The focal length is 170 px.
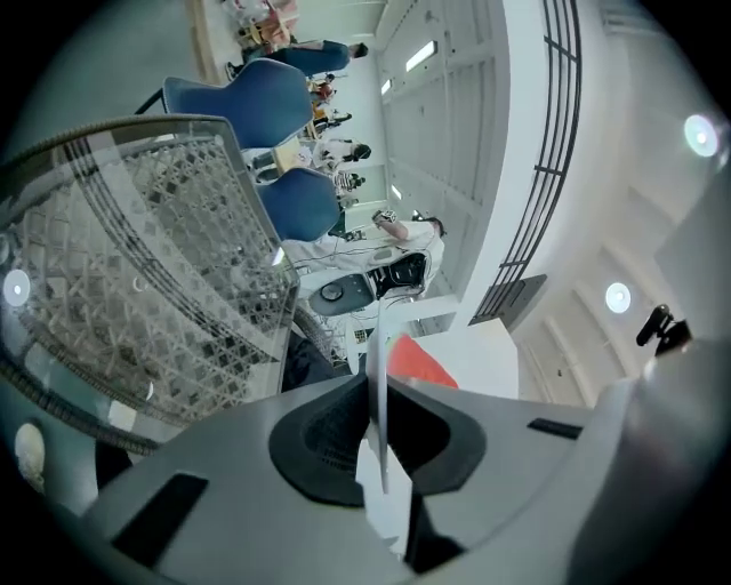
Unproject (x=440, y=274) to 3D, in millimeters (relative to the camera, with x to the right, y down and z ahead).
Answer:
(1664, -353, 3757)

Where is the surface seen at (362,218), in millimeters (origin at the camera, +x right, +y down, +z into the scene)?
(-184, -2777, 6406)

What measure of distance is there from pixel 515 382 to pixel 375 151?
7.447 metres

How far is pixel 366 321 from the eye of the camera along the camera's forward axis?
286.5 cm

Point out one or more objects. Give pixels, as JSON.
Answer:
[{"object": "watermelon", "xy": [419, 363]}]

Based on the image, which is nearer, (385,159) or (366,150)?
(366,150)

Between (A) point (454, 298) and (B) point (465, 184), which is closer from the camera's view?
(B) point (465, 184)

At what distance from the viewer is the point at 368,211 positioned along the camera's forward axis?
6319 millimetres

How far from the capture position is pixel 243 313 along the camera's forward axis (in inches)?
13.98

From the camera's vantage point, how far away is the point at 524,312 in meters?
3.712

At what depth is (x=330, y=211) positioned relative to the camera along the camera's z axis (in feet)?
3.493

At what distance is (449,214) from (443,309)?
1.739 metres

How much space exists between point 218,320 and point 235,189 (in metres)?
0.350

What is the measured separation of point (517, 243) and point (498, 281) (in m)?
0.829

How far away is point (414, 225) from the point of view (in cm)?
111.7

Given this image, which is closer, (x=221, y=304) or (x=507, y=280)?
(x=221, y=304)

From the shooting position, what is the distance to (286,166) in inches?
43.68

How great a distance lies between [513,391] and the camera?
2325 mm
